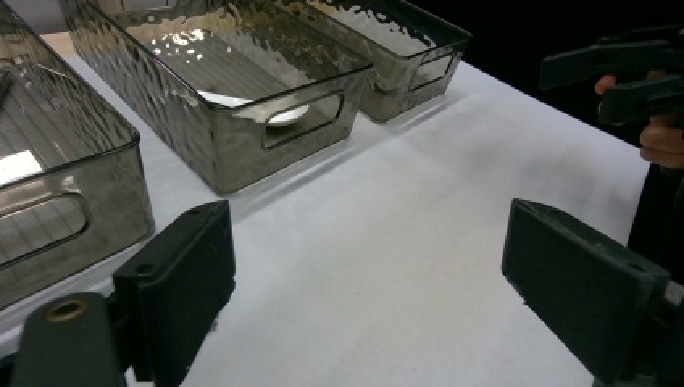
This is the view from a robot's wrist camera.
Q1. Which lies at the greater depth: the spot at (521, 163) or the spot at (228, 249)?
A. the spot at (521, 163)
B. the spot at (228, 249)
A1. A.

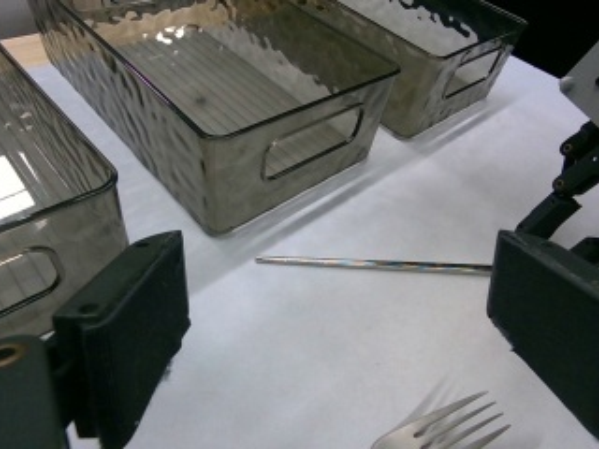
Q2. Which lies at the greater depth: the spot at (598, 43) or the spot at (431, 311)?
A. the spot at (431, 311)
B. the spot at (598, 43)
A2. A.

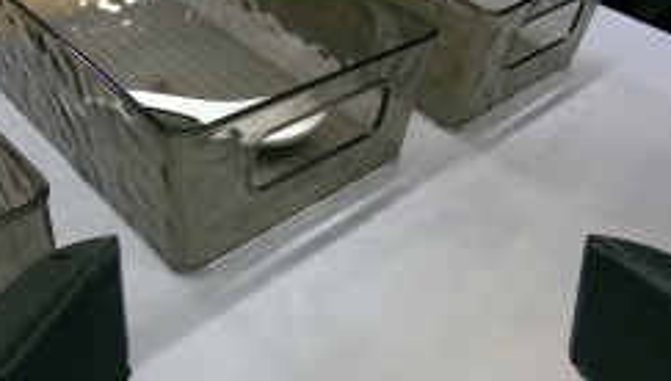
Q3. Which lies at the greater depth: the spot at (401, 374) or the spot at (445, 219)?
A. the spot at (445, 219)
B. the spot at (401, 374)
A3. A.

